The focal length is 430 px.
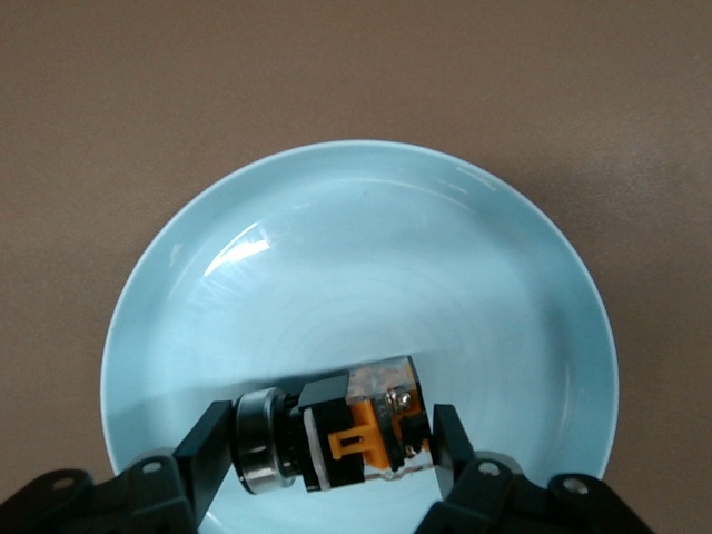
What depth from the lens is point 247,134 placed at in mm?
164

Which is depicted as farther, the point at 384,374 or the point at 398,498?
the point at 398,498

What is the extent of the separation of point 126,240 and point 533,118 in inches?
6.48

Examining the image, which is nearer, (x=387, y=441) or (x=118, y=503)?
(x=118, y=503)

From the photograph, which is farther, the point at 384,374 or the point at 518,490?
the point at 384,374

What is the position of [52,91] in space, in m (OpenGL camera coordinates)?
(-0.116, 0.068, -0.162)

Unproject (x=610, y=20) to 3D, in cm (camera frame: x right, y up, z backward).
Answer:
(9.5, 9.5, -16.2)

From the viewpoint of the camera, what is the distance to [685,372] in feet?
0.57

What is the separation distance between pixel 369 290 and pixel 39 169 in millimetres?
135

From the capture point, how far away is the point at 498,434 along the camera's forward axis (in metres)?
0.17

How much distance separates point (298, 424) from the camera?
0.14 m

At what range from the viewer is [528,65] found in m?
0.16

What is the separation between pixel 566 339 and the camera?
16.2 centimetres

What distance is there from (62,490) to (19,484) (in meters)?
0.11

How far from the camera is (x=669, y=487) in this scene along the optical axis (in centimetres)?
17.9

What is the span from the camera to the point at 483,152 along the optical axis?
16.6 cm

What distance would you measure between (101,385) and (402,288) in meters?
0.11

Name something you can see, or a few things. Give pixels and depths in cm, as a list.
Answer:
- light blue plate (333, 234): 16.2 cm
- orange switch (346, 437): 13.6 cm
